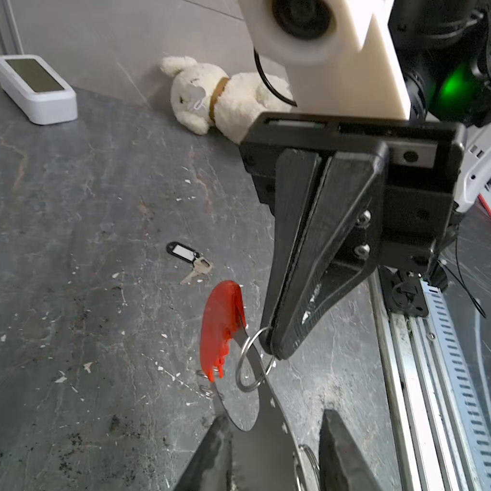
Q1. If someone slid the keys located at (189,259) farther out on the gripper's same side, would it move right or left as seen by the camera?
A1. left

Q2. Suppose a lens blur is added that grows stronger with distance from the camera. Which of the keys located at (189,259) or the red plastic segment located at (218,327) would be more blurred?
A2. the keys

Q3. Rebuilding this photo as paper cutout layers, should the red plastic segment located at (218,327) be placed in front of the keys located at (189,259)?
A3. yes

